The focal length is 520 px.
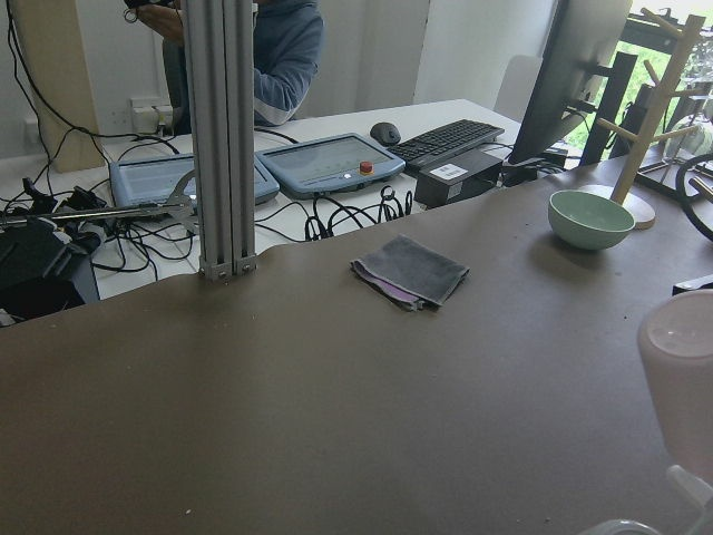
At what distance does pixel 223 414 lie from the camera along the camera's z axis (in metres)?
0.511

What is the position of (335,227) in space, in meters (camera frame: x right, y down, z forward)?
(-0.043, -0.087, 1.053)

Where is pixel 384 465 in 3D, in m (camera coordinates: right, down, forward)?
(0.026, 0.181, 0.483)

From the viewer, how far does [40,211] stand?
866mm

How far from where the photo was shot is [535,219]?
96.0 centimetres

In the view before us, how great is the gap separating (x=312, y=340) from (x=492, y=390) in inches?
8.44

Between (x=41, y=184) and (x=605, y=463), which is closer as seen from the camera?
(x=605, y=463)

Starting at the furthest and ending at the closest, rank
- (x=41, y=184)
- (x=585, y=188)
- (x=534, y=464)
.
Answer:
(x=585, y=188)
(x=41, y=184)
(x=534, y=464)

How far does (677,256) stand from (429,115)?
1.053m

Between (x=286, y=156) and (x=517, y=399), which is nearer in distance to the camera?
(x=517, y=399)

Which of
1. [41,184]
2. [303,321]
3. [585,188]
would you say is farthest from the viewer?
[585,188]

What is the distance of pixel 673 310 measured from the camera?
0.284m

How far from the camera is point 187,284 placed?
2.212 feet

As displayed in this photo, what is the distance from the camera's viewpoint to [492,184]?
48.57 inches

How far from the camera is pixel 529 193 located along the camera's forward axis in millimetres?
1057

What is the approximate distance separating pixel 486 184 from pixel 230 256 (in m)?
0.753

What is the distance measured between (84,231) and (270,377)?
1.620ft

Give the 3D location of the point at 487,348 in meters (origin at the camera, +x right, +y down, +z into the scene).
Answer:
(0.161, 0.096, 0.640)

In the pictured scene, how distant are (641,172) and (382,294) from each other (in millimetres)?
813

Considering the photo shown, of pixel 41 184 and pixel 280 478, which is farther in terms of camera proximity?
pixel 41 184

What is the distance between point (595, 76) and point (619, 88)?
4.24 inches

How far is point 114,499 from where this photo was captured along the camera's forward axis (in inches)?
16.81

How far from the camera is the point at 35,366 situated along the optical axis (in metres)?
0.534
